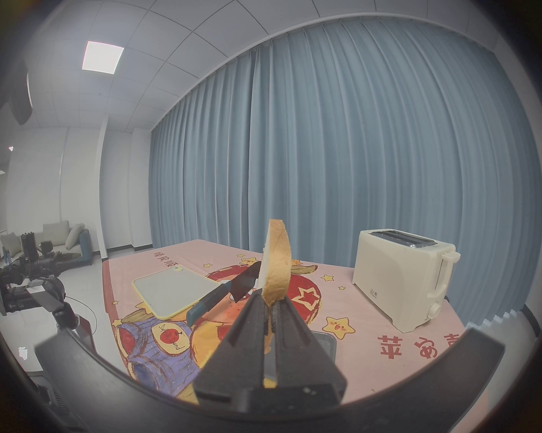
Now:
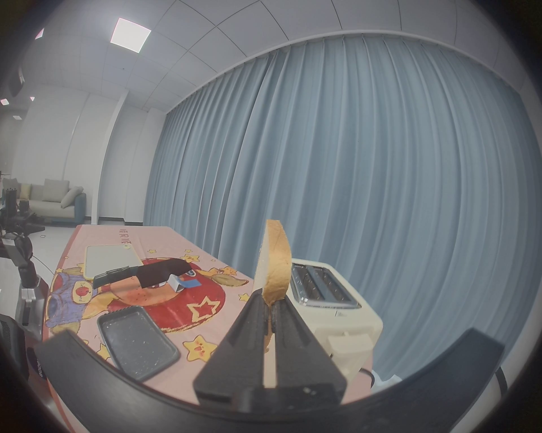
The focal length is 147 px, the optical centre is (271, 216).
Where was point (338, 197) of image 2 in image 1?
[359, 176]
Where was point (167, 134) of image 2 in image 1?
[157, 152]
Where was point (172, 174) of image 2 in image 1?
[175, 190]
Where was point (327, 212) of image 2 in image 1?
[352, 191]
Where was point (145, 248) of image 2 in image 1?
[198, 265]
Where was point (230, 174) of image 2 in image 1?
[243, 176]
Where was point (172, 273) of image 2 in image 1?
[256, 277]
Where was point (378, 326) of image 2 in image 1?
[453, 246]
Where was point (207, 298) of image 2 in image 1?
[301, 289]
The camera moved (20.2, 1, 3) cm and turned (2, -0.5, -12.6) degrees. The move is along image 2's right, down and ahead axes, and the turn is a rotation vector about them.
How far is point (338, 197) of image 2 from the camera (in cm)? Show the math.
Same point in image 1: (359, 176)
Lens distortion: too large to triangulate
Depth by eye ≈ 73.0 cm
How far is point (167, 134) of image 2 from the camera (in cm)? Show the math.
Same point in image 1: (157, 152)
Lens distortion: too large to triangulate
Depth by eye ≈ 232.6 cm
